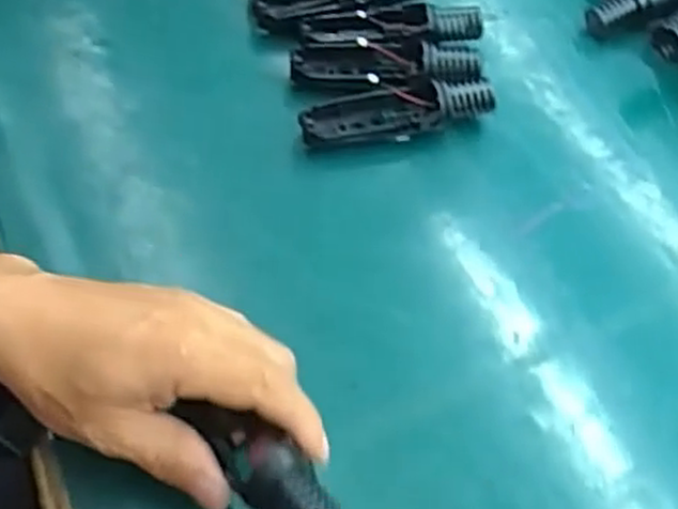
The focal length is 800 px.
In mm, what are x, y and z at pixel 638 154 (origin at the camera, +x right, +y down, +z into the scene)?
(197, -66, 519)

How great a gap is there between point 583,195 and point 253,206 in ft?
0.662

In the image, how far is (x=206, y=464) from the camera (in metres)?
0.351

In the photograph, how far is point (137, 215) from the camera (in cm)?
47.7

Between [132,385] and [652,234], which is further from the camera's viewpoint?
[652,234]

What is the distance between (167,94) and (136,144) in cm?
4.4

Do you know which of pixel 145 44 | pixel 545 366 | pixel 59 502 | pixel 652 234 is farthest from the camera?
pixel 145 44

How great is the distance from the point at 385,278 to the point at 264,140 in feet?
0.398

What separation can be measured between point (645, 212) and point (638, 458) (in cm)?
15.5

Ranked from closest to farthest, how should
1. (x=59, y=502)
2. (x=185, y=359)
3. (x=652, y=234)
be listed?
(x=185, y=359)
(x=59, y=502)
(x=652, y=234)

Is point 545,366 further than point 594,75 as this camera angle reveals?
No

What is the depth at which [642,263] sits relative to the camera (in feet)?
1.532

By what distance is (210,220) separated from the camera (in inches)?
18.70

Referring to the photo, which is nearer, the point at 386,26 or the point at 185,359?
the point at 185,359

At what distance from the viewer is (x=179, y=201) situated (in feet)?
1.585

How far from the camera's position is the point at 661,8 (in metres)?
0.552

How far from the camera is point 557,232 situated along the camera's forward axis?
0.474 metres

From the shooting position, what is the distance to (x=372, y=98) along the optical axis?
49.6 centimetres

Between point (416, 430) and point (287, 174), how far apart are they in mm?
173

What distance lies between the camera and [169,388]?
33.5 centimetres

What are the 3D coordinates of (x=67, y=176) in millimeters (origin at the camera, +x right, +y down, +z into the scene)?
(-165, -48, 487)

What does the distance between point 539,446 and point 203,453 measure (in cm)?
17.1

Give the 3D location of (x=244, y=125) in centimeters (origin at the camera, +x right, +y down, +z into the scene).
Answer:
(-6.1, -8.3, 50.8)
